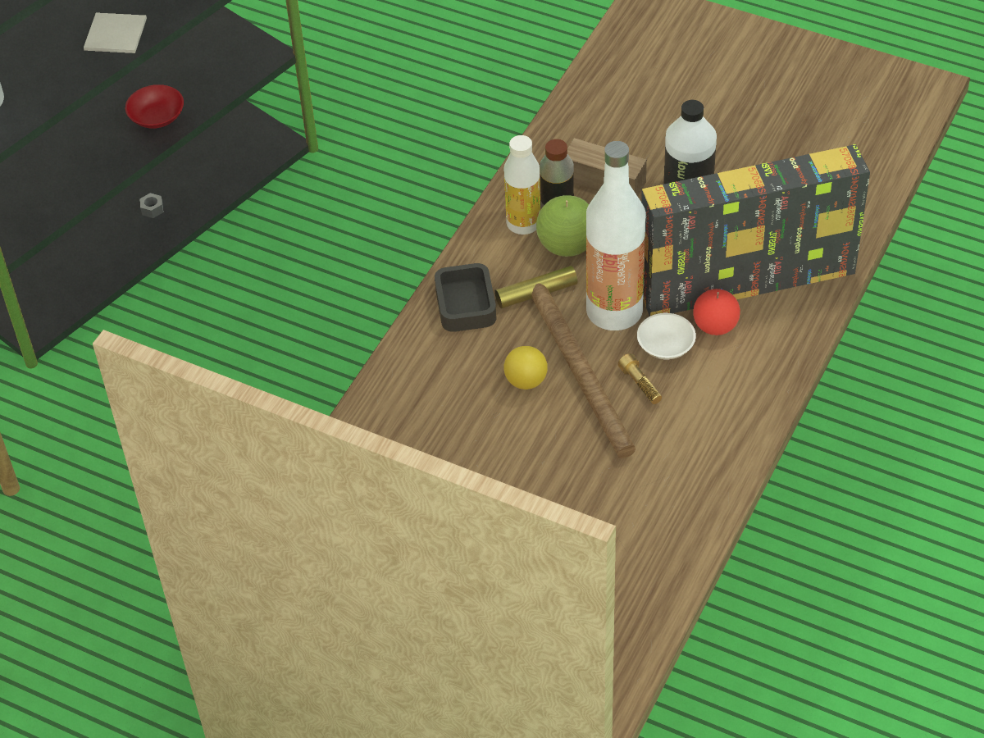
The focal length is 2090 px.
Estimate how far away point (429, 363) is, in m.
2.761
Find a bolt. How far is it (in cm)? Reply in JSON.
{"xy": [639, 377], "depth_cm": 270.8}
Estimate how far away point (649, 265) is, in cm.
272.7
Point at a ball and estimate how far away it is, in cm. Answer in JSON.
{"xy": [526, 367], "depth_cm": 268.5}
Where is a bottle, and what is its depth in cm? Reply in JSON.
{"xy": [690, 145], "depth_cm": 281.7}
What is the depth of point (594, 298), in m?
2.753
